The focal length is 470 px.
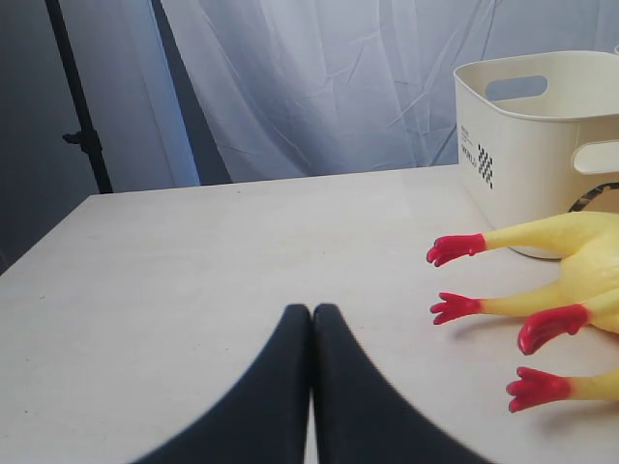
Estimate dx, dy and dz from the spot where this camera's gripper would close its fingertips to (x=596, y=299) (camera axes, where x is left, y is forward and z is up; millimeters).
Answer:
(-172, 171, -22)

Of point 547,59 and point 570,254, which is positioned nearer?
point 570,254

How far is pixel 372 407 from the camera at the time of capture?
0.238 ft

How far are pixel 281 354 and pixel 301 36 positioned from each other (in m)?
0.756

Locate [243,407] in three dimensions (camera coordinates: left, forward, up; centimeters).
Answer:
(1.0, 7.2, -3.0)

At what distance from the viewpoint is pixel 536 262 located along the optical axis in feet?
1.481

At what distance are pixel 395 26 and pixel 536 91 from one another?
231 mm

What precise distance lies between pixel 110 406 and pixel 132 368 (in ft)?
0.123

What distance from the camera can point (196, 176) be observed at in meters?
1.083

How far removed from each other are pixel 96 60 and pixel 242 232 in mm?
654

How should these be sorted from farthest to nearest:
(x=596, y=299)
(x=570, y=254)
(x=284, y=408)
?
(x=570, y=254) → (x=596, y=299) → (x=284, y=408)

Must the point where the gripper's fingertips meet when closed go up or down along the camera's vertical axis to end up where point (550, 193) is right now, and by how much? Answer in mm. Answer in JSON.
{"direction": "up", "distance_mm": 46}

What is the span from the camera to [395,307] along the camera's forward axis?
0.419 meters

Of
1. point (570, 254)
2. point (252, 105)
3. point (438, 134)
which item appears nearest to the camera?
point (570, 254)

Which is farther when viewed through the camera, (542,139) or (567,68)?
(567,68)

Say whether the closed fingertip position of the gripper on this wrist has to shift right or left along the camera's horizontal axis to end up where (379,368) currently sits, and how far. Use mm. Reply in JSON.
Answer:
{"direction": "right", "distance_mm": 52}

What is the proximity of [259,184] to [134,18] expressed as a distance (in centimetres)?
47.8

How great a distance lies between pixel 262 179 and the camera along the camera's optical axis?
3.290 ft

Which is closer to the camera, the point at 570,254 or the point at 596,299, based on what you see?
the point at 596,299

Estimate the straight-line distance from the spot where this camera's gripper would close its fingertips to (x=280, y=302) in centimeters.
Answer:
33.3

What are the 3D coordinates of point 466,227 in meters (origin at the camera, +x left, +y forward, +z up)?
(-0.173, 0.522, -0.019)

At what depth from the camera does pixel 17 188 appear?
1.008m

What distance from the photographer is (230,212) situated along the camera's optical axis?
2.070ft

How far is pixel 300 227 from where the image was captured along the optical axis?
1.869 ft

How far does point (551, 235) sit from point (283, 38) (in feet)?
1.891

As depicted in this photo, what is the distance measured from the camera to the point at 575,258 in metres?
0.345

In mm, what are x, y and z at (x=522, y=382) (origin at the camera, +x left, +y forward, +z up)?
(-125, 280, -100)
